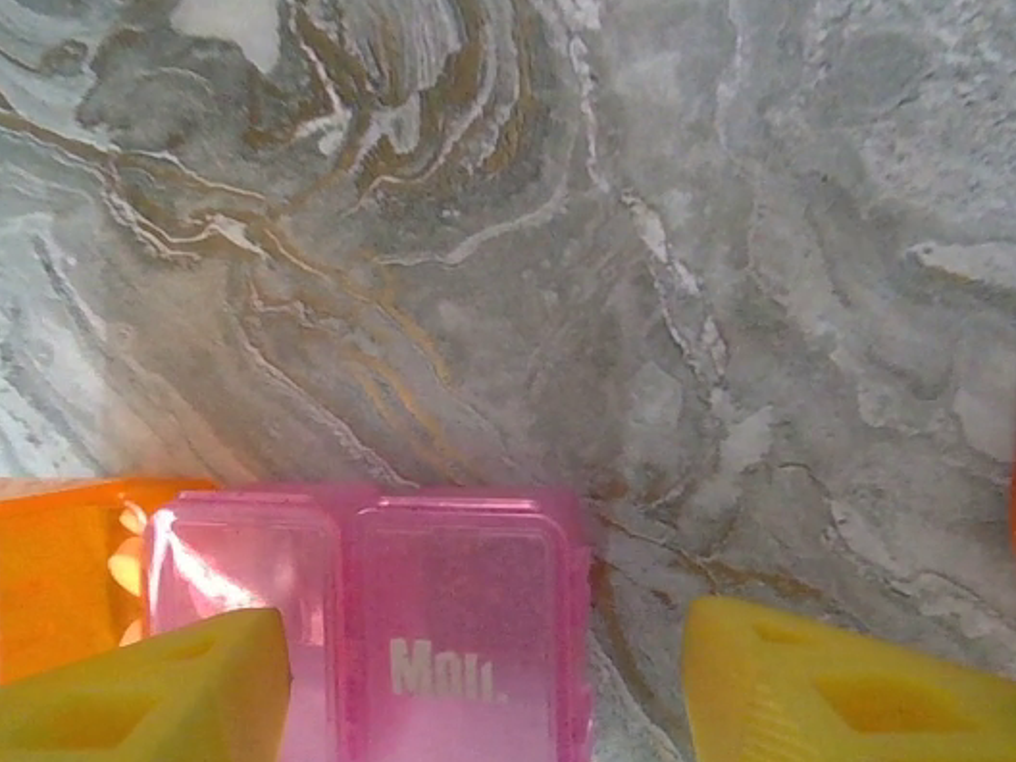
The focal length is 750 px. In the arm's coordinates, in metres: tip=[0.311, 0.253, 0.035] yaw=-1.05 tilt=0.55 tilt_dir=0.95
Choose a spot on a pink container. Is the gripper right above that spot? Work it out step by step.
Pink container: pixel (431, 605)
Where the gripper would land: (484, 639)
Error right in the image ≈ -0.006 m
Error up in the image ≈ 0.004 m
Image right, in the arm's axes = (cos(yaw), sin(yaw)) = (cos(-1.05), sin(-1.05)) = (0.498, -0.867)
Image up, in the arm's axes = (-sin(yaw), cos(yaw)) = (0.867, 0.498)
Move = error right × image right + error up × image up = -0.006 × (0.498, -0.867) + 0.004 × (0.867, 0.498) = (0.000, 0.007) m
New position = tip + move = (0.311, 0.253) + (0.000, 0.007) = (0.311, 0.260) m
Length of the move = √(0.000² + 0.007²) = 0.007 m
Lined up (within 0.02 m)? 0.007 < 0.02, so yes
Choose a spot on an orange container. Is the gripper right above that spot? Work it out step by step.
Orange container: pixel (64, 603)
Where the gripper would land: (484, 639)
Error right in the image ≈ -0.066 m
Error up in the image ≈ 0.000 m
Image right, in the arm's axes = (cos(yaw), sin(yaw)) = (cos(-1.05), sin(-1.05)) = (0.498, -0.867)
Image up, in the arm's axes = (-sin(yaw), cos(yaw)) = (0.867, 0.498)
Move = error right × image right + error up × image up = -0.066 × (0.498, -0.867) + 0.000 × (0.867, 0.498) = (-0.033, 0.057) m
New position = tip + move = (0.311, 0.253) + (-0.033, 0.057) = (0.278, 0.310) m
Length of the move = √((-0.033)² + 0.057²) = 0.066 m
Lined up (within 0.02 m)? 0.066 ≥ 0.02, so no
